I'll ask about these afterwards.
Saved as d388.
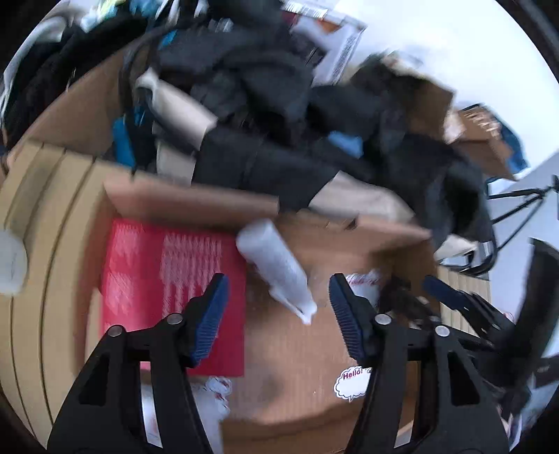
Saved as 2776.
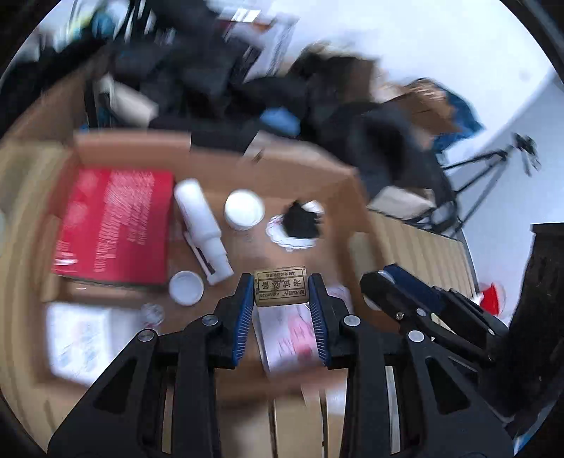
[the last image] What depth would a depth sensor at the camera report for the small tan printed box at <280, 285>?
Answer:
127 millimeters
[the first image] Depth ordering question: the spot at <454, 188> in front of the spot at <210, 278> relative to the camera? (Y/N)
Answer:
N
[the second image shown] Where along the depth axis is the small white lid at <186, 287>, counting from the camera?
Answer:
165 millimeters
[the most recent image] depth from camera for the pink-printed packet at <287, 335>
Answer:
172 millimeters
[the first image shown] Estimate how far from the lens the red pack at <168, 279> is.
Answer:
125 millimeters
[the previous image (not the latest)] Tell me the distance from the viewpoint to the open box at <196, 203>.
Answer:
126 millimeters
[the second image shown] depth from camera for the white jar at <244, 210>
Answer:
216 millimeters
